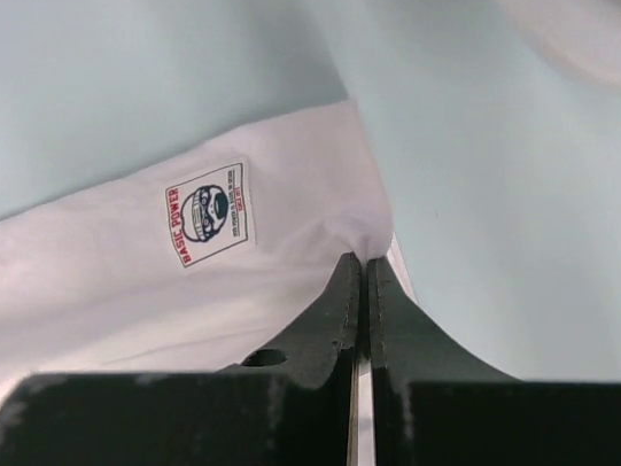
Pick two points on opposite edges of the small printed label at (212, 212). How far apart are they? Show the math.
True size ≈ 3.3 cm
Edges: (198, 176), (227, 248)
Size in pixels = √((227 - 198)² + (248 - 176)²) = 78 px
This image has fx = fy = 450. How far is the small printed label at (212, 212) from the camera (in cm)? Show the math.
Distance = focal length × true size / size in pixels = 450 × 3.3 / 78 = 19.0 cm
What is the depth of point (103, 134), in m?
0.20
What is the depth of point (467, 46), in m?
0.18
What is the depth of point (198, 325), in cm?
19.6
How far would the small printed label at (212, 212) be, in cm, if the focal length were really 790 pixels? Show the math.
Distance = focal length × true size / size in pixels = 790 × 3.3 / 78 = 33.4 cm
